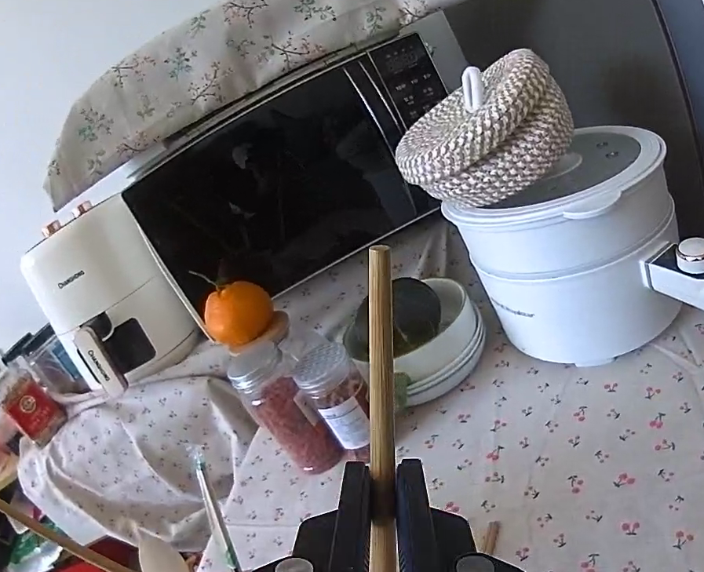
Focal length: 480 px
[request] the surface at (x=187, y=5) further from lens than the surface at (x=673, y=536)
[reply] Yes.
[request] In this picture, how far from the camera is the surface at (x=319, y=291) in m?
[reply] 0.700
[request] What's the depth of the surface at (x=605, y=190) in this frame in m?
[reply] 0.340
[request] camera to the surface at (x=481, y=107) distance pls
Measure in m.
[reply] 0.387
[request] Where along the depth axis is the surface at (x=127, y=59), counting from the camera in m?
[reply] 0.520
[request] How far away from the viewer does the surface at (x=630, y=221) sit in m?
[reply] 0.348
